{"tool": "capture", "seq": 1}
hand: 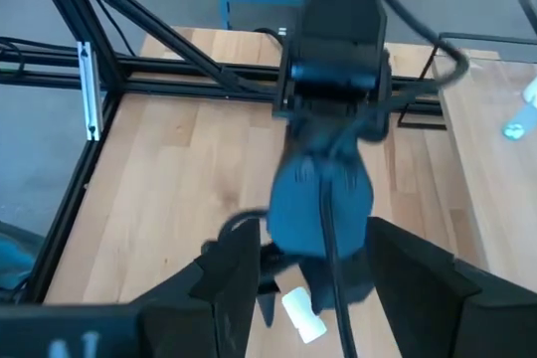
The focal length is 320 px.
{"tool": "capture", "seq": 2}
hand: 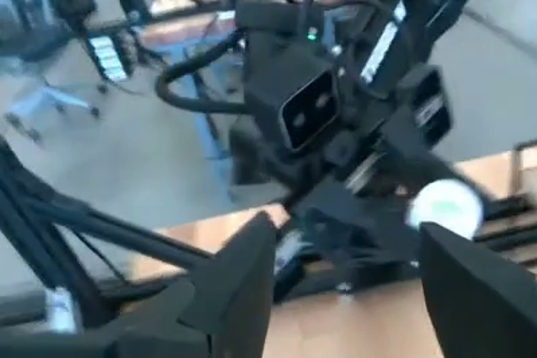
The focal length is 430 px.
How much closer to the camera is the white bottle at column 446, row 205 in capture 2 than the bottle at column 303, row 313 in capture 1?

0.193 meters

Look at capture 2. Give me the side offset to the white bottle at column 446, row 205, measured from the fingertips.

0.056 meters right

